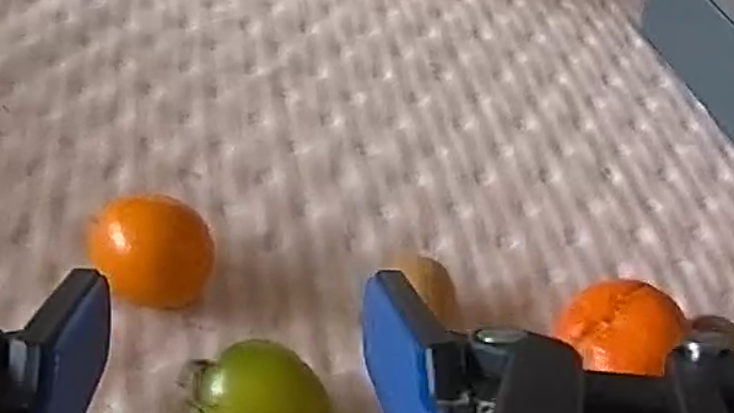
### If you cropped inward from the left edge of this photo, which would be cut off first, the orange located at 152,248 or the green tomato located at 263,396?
the orange

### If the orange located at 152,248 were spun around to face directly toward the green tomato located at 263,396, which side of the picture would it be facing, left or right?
right

